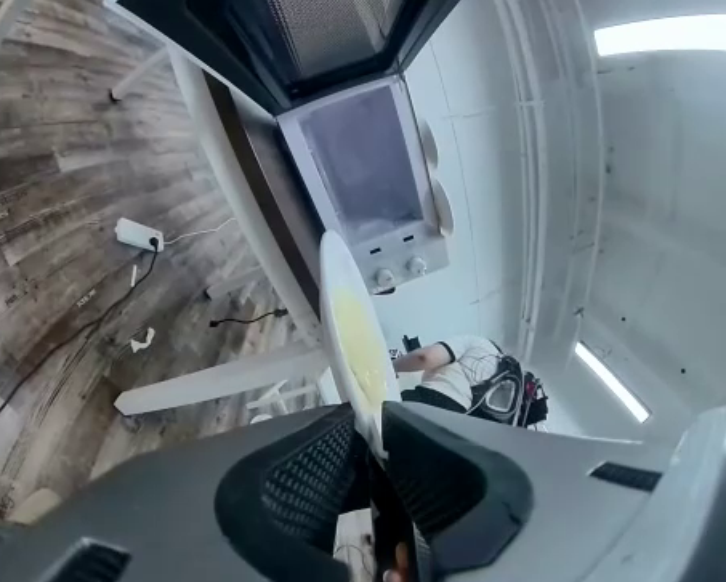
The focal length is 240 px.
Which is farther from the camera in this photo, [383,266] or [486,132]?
[486,132]

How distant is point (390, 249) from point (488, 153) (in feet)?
8.414

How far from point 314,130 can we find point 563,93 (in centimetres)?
289.8

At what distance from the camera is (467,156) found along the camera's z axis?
2.232 meters

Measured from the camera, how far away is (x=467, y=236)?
2.757m

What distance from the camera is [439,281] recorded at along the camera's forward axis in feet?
9.994

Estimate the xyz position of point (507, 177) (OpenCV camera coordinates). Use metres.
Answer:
(1.672, -1.313, 2.381)

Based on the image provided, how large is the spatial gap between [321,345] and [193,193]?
1.360 m

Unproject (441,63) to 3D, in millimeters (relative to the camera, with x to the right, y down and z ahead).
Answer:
(734, -2166, 1697)

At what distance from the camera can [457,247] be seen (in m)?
2.819

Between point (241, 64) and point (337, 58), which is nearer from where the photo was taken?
point (241, 64)

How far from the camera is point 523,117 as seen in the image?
1714 mm

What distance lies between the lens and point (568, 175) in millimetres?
2038

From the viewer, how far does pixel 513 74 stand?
151.3 cm

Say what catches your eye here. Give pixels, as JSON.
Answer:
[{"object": "plate", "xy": [354, 334]}]

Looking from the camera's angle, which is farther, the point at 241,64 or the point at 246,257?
the point at 246,257

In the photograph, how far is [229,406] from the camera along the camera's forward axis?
0.991 meters

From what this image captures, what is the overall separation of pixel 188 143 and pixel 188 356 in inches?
51.30
